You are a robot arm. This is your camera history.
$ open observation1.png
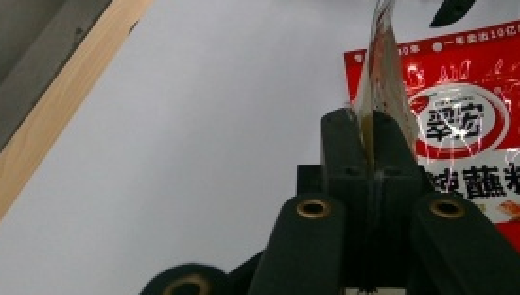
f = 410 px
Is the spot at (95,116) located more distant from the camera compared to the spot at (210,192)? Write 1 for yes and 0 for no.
1
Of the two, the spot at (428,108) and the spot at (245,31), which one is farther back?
The spot at (245,31)
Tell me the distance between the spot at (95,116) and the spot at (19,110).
Around 117.6 centimetres
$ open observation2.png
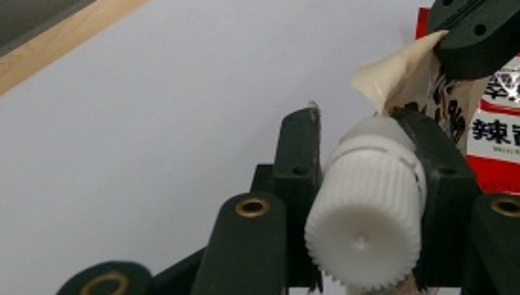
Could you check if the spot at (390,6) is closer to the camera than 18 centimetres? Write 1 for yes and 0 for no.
0
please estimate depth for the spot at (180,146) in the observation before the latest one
Around 39.3 centimetres
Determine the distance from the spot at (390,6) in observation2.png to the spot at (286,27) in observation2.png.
Around 10.9 centimetres
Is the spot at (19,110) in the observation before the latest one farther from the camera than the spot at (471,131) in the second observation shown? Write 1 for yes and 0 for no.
1
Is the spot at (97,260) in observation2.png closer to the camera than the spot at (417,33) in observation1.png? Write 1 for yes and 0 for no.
1
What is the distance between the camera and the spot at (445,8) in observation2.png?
Around 10.8 centimetres
